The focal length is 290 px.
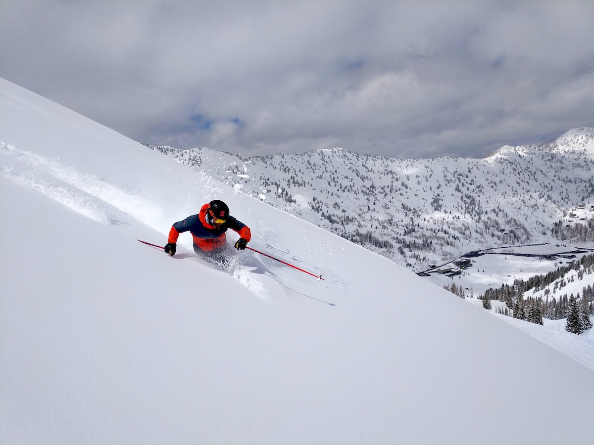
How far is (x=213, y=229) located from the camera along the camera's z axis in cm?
780

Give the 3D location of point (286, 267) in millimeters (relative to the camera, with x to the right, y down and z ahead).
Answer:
(-305, 1359, 8609)

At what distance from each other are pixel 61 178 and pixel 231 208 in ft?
17.7

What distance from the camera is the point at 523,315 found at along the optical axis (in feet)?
242

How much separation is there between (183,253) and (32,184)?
3.83m

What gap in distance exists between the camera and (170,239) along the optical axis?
7387mm

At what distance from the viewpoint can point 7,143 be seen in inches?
330

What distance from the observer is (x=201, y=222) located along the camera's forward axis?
768 cm

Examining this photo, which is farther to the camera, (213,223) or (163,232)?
(163,232)

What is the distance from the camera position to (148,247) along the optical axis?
22.0ft

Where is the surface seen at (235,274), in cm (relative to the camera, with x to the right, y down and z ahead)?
(-150, 128, 705)

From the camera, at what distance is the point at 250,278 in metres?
6.81

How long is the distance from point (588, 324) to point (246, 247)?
9804 cm

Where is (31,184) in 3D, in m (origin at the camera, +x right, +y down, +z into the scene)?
(-6.36, -0.92, 6.88)

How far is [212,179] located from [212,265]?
24.6 ft

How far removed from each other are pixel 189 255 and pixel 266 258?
222 centimetres

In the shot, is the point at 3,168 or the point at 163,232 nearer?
the point at 3,168

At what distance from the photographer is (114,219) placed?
7.30 m

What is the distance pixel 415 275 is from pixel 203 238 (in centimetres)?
894

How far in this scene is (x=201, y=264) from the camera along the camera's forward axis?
7.14 meters
